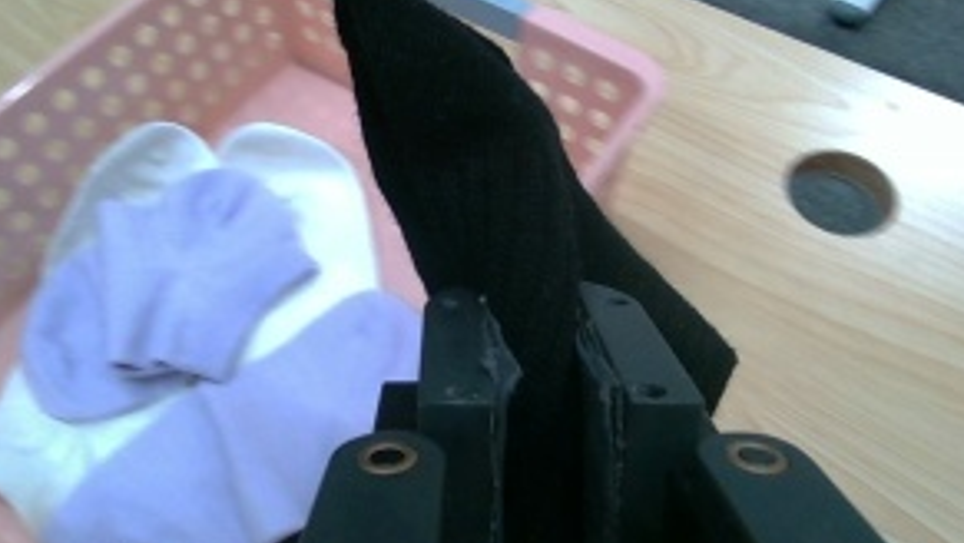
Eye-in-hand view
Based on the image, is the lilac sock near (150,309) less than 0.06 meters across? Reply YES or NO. NO.
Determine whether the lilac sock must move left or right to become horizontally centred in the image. Right.
